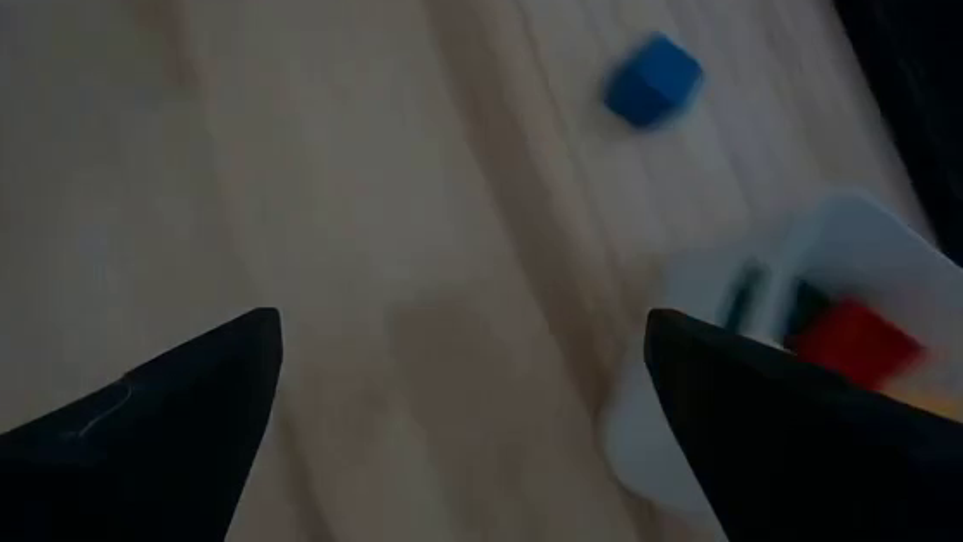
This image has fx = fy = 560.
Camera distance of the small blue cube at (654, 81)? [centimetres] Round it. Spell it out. Twenty-six centimetres
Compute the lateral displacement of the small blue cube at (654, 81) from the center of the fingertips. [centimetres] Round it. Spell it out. Right: ten centimetres
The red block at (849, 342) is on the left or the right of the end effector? Right
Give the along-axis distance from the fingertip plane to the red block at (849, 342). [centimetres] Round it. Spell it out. Eleven centimetres
